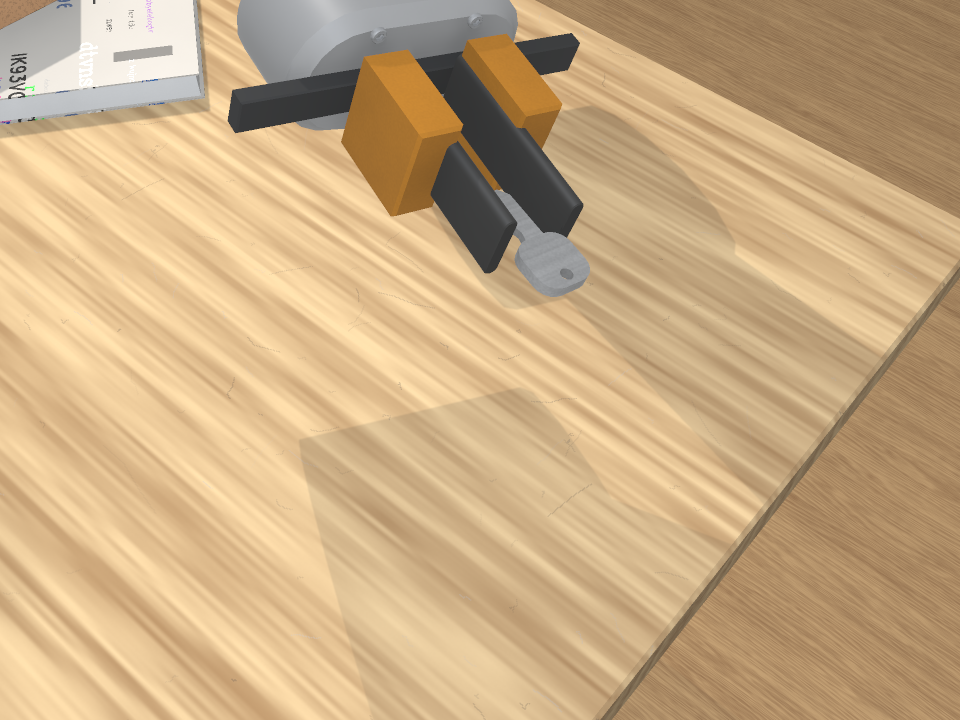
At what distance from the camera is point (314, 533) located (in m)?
0.434

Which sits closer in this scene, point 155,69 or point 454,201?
point 454,201

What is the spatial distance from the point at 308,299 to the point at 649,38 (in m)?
1.605

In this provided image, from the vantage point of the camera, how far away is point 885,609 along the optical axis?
1323 mm

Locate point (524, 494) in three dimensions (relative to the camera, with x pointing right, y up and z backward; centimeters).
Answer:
(1.8, -5.4, -44.5)

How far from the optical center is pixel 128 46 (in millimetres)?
587

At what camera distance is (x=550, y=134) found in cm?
57.1

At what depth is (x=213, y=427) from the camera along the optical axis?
464 millimetres

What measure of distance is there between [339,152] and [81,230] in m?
0.132

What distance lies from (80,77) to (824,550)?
109.0 cm

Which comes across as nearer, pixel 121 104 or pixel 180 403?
pixel 180 403

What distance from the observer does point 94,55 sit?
0.582 meters

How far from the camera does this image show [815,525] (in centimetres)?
138.9

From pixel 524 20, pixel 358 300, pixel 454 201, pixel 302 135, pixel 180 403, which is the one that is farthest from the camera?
pixel 524 20

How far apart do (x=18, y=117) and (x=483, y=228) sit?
1.229 feet

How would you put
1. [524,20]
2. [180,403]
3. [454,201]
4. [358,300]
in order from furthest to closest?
[524,20] → [358,300] → [180,403] → [454,201]

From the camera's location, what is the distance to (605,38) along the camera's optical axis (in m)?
0.618

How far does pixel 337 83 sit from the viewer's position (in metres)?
0.314

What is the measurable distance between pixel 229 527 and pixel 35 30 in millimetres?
324

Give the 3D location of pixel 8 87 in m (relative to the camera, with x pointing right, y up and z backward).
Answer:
(-0.243, 0.140, -0.567)

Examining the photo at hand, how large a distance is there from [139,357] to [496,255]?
0.239m

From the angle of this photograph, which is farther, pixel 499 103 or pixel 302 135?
pixel 302 135

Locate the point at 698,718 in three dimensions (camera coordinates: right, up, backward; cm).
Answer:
(24.7, -40.6, -124.4)
